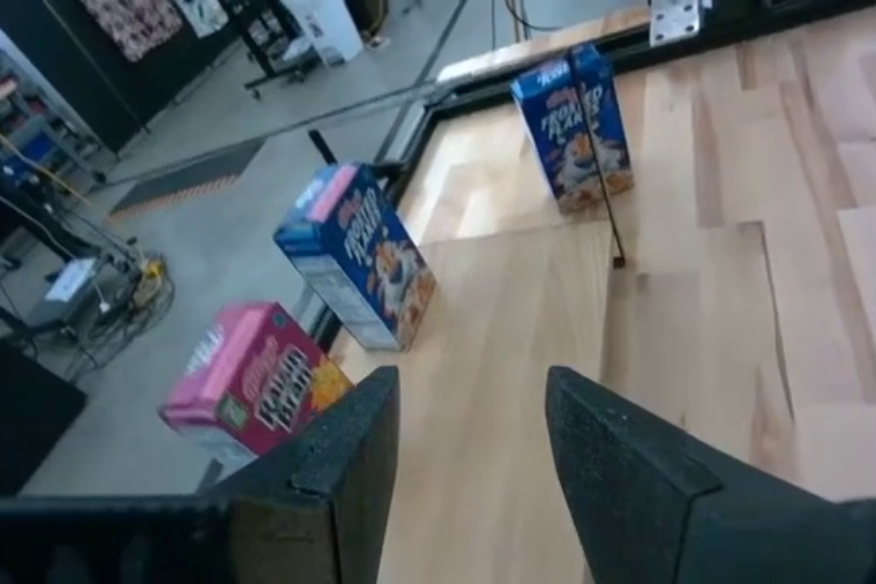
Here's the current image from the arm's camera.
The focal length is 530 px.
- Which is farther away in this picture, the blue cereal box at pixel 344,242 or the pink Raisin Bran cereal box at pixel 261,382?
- the blue cereal box
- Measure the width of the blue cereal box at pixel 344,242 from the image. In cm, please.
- approx. 7.8 cm
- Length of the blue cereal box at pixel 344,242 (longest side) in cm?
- approx. 12.8 cm
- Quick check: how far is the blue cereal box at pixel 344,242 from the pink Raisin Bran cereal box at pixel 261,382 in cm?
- approx. 11.0 cm
